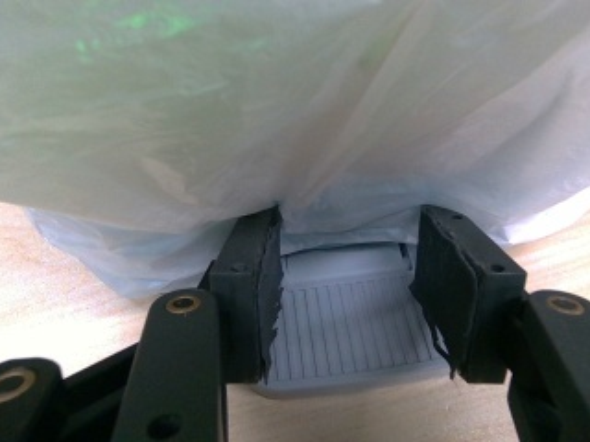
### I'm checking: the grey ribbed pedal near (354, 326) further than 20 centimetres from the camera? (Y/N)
N

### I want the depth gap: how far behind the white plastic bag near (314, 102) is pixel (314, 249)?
approx. 4.7 centimetres

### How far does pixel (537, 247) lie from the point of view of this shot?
approx. 12.1 centimetres

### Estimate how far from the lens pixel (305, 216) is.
approx. 10.2 centimetres

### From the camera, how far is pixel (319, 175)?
approx. 8.9 centimetres

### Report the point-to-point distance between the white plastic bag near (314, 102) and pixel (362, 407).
approx. 7.9 centimetres

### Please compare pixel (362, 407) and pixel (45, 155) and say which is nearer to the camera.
pixel (45, 155)

